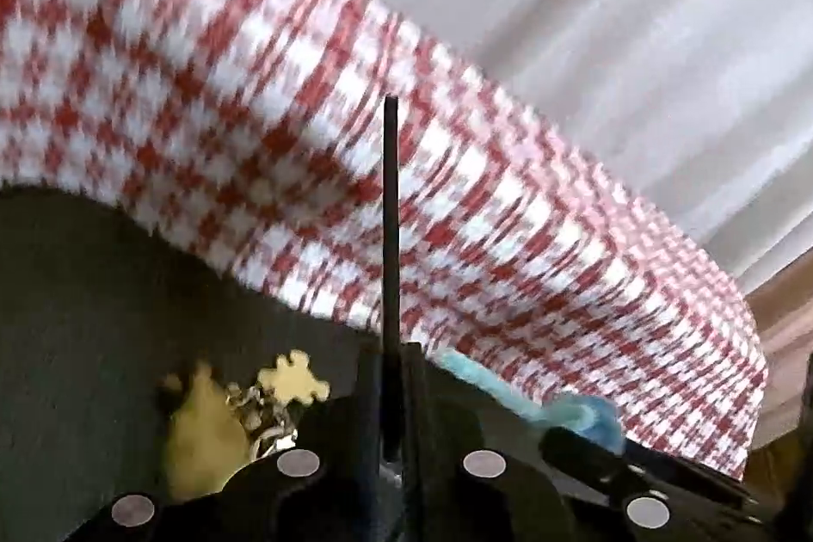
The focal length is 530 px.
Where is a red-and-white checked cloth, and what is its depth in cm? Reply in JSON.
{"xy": [179, 70], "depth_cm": 18.0}
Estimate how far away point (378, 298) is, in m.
0.293
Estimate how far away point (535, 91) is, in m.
0.770
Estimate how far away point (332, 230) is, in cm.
24.6
